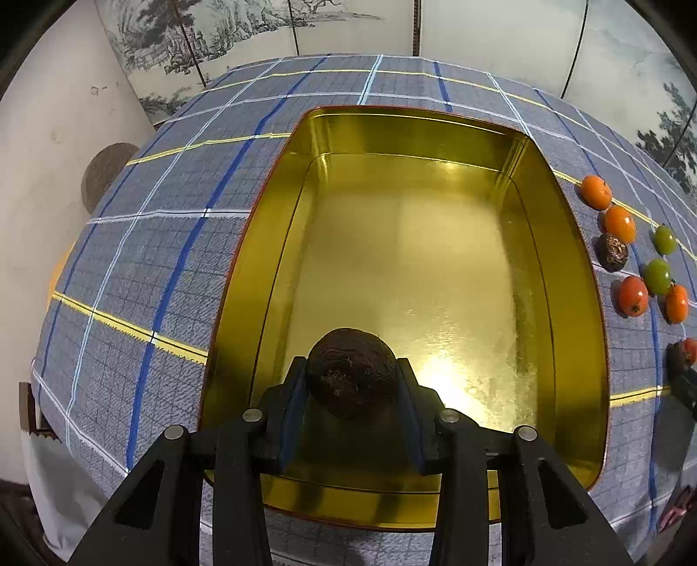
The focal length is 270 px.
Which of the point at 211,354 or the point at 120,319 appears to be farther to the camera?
the point at 120,319

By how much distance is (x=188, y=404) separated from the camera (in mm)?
133

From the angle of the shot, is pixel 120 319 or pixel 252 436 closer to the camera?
pixel 252 436

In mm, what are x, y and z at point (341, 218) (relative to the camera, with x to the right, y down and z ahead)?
(-5, -52, 178)

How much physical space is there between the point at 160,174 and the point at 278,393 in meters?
0.302

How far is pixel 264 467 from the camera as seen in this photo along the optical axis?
0.208ft

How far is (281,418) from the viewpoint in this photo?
0.252 feet

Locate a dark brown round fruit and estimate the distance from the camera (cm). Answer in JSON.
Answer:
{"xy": [353, 370], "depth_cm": 10.2}

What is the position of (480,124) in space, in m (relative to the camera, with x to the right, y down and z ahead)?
(0.099, -0.128, 0.154)

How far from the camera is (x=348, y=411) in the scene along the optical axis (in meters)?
0.107

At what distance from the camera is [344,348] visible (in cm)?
10.4

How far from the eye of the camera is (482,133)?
161 millimetres

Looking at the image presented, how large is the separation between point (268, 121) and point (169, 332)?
0.815ft

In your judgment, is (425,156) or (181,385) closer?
(181,385)

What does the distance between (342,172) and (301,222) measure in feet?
0.190

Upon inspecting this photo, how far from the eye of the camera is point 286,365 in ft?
0.455

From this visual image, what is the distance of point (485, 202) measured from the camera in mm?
179

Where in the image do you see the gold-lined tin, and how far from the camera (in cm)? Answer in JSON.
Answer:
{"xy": [566, 279], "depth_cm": 12.0}

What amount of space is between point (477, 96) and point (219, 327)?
41.0 centimetres
